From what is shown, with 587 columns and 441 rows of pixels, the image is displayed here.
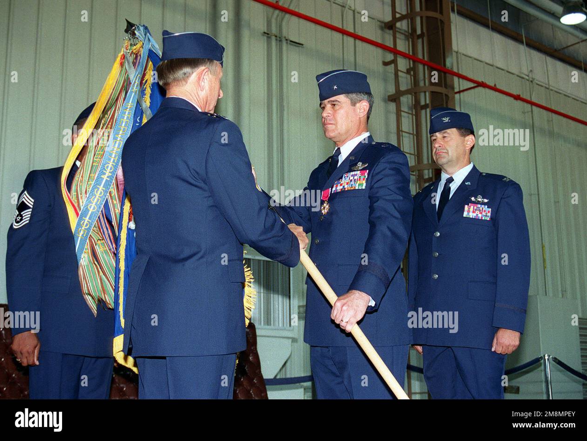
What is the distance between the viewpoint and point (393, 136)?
8004 millimetres

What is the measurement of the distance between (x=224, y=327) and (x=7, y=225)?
366cm

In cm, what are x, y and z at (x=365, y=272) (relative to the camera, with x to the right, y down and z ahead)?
(26, 19, 212)

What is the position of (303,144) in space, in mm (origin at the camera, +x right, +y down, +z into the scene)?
(116, -901, 7008)

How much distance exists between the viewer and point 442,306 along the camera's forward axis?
2707 mm

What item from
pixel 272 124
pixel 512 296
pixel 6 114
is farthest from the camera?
pixel 272 124

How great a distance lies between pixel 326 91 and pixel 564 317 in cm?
571

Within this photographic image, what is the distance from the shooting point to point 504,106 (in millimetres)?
9717

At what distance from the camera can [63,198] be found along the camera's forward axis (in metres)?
2.57

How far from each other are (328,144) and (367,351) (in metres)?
5.38

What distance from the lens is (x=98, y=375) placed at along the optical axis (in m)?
2.82

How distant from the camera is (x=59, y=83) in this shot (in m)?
5.20

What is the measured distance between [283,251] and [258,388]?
3.12 metres

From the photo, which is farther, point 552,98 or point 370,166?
point 552,98

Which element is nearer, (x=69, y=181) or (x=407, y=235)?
(x=407, y=235)

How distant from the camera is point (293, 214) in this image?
2668 mm

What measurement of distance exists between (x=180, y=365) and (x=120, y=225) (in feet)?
2.19

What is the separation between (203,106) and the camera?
78.4 inches

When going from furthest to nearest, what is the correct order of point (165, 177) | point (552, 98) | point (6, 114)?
point (552, 98) > point (6, 114) > point (165, 177)

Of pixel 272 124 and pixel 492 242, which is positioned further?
pixel 272 124

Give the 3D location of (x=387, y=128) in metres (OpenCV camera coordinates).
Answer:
(1.27, -1.24, 7.95)

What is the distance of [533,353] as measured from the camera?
6.67 meters

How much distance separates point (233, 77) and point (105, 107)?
4.08m
